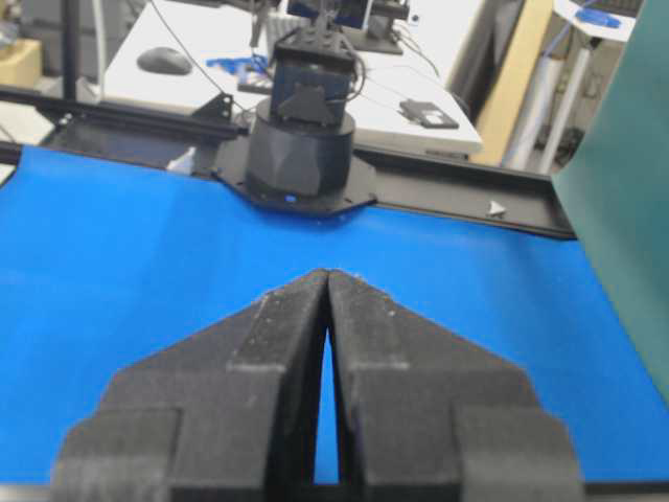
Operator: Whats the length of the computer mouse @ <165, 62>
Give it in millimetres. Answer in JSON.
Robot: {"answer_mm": 80}
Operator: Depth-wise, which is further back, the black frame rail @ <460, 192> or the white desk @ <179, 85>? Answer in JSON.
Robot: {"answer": "white desk"}
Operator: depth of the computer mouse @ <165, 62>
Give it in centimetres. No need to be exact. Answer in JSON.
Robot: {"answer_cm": 107}
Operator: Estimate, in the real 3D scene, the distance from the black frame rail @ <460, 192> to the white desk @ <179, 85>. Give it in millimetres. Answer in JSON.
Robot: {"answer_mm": 479}
